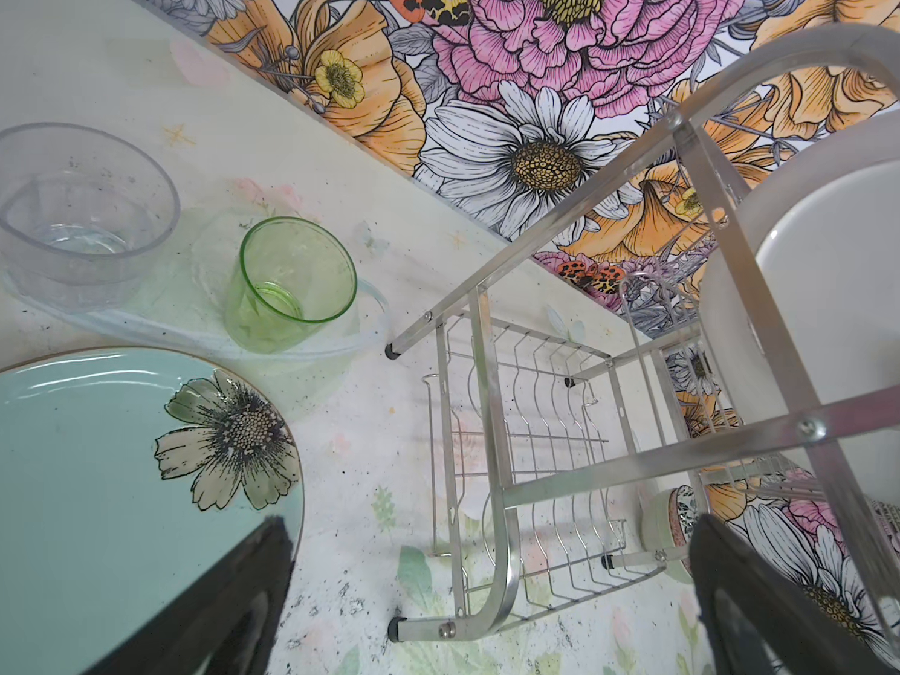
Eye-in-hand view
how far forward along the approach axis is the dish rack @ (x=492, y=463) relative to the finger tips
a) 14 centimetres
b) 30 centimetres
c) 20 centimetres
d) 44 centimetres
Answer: a)
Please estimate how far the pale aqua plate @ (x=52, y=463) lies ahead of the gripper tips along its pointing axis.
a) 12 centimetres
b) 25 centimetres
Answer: a)
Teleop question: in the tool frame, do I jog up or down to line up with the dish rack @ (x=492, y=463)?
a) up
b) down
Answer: b)
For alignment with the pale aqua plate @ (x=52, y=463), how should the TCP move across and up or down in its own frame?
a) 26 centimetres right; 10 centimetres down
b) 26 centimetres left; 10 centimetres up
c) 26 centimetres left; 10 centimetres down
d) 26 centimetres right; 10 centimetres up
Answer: c)
